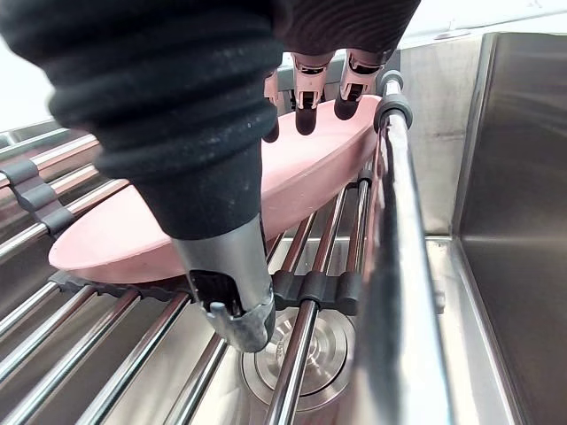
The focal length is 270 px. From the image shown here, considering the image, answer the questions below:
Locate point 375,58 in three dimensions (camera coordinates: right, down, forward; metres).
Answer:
(0.038, -0.064, 0.103)

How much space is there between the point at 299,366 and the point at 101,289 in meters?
0.136

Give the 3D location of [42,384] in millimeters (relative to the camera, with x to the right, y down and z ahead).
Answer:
(-103, 71, 116)

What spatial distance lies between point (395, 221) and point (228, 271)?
4.0cm

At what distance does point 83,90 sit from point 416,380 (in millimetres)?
62

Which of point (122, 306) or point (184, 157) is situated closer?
point (184, 157)

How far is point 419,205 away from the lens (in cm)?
6.0

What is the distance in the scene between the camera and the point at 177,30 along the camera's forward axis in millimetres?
38

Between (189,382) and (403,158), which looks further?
(189,382)

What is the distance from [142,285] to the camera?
149 millimetres

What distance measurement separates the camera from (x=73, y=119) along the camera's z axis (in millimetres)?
43

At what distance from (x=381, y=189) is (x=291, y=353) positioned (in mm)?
74

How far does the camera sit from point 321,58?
0.346ft

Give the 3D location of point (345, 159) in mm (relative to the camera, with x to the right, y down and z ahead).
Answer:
(31, -29, 121)

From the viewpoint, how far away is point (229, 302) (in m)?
0.071

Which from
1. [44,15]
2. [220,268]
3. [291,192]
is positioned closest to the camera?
[44,15]

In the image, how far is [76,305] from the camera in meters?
0.156

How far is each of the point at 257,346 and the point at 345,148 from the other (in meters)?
0.088

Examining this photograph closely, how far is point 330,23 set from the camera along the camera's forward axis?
70mm

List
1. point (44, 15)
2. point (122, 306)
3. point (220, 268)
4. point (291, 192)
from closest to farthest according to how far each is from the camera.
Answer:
point (44, 15), point (220, 268), point (291, 192), point (122, 306)

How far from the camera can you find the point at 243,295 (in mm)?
72

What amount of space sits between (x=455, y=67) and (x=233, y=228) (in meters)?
0.344

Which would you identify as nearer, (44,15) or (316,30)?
(44,15)
